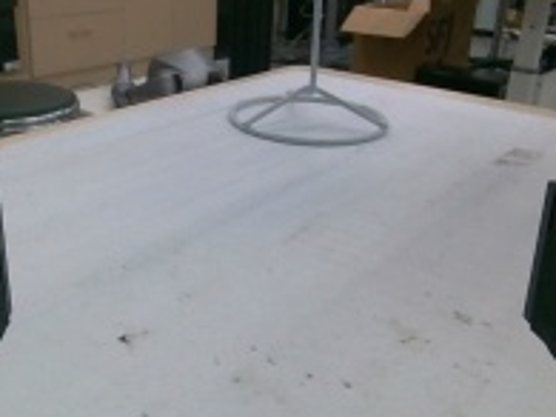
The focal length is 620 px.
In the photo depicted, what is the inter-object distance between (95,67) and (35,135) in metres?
2.81

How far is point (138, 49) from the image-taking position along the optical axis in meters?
3.25

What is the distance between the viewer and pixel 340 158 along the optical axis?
461 millimetres

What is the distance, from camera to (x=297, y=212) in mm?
371

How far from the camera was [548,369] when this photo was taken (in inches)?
10.06

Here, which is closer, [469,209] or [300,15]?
[469,209]

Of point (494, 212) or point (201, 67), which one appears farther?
point (201, 67)

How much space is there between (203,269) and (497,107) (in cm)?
42.7

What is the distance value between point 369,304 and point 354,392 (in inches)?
2.39

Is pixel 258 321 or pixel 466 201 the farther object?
pixel 466 201

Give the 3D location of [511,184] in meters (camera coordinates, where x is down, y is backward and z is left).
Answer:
(-0.017, -0.436, -0.155)

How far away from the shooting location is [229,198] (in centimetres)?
38.5

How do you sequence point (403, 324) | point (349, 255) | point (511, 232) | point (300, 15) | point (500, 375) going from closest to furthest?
point (500, 375) < point (403, 324) < point (349, 255) < point (511, 232) < point (300, 15)

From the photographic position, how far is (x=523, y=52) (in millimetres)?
2015

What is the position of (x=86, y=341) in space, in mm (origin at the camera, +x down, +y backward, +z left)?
(54, -247, 78)

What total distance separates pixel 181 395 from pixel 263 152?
10.45 inches

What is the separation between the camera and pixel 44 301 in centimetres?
27.0

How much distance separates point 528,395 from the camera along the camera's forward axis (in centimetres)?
24.2

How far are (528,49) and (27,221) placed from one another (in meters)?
1.97

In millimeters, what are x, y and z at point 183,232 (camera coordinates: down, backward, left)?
(13, -338, 52)

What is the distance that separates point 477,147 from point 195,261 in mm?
290

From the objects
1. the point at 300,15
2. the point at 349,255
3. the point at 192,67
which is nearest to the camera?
the point at 349,255

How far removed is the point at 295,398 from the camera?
0.23 meters
